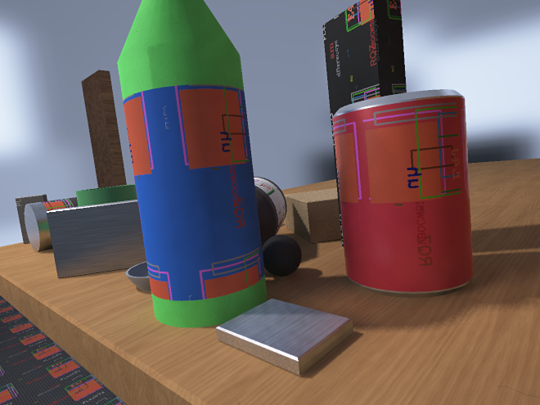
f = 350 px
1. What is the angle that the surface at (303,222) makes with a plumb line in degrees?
0 degrees.
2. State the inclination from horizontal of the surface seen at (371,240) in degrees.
90 degrees.
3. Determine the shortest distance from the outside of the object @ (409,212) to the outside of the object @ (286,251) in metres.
0.031 m.
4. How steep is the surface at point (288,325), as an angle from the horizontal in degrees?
0 degrees.
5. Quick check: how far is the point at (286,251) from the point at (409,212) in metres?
0.087 m.
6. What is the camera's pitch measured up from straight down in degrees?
84 degrees.
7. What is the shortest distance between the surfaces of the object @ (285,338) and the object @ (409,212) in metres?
0.044 m.
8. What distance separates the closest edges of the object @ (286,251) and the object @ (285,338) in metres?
0.046 m.
